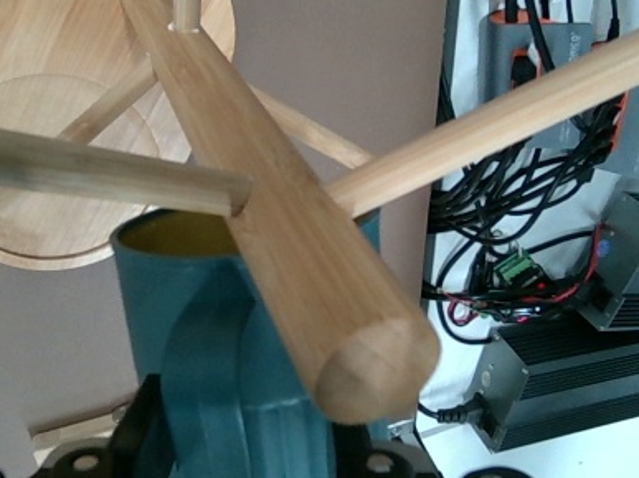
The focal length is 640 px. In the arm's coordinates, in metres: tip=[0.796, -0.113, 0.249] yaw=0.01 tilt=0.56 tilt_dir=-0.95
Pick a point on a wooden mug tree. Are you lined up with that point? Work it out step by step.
Wooden mug tree: pixel (359, 340)
Where the gripper would land: (248, 436)
Gap right in the picture ≈ 0.010 m
Gap up in the picture ≈ 0.065 m
Picture right, in the arm's axes = (cos(yaw), sin(yaw)) = (cos(0.01), sin(0.01)) = (1.000, 0.010)
Picture up, in the arm's axes = (-sin(yaw), cos(yaw)) = (-0.010, 1.000)
Move = gap right × picture right + gap up × picture up = 0.010 × (1.000, 0.010) + 0.065 × (-0.010, 1.000) = (0.009, 0.065) m
Target = tip + move = (0.796, -0.113) + (0.009, 0.065) = (0.805, -0.048) m
Distance to move = √(0.009² + 0.065²) = 0.066 m
Lined up (within 0.02 m)? 0.066 ≥ 0.02, so no
